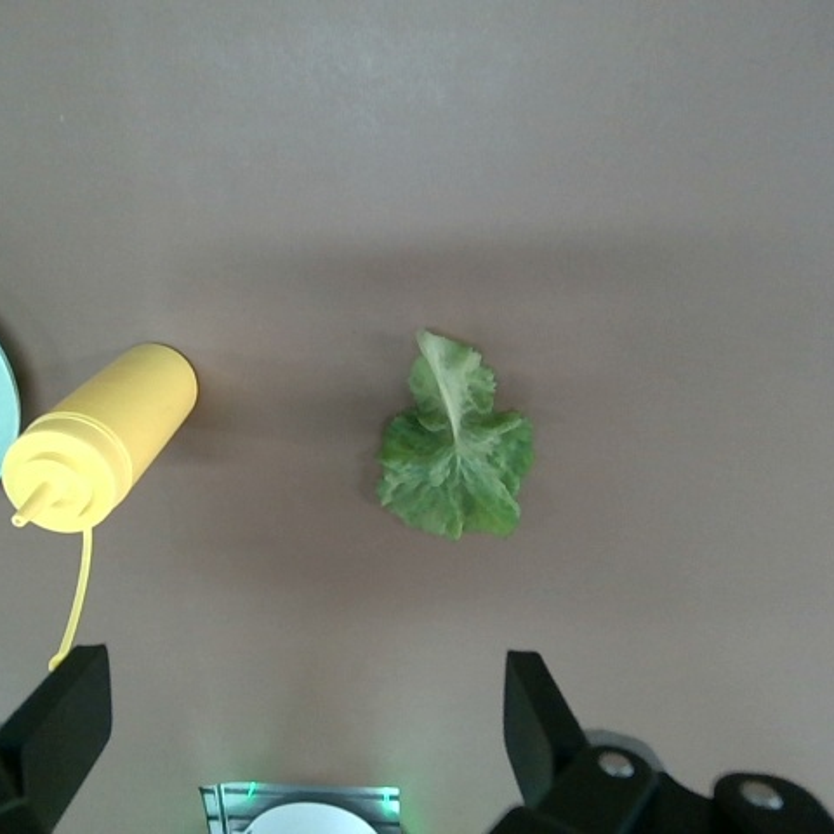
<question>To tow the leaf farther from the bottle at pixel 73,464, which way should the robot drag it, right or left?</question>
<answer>right</answer>
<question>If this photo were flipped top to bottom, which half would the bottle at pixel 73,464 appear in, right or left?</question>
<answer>left</answer>
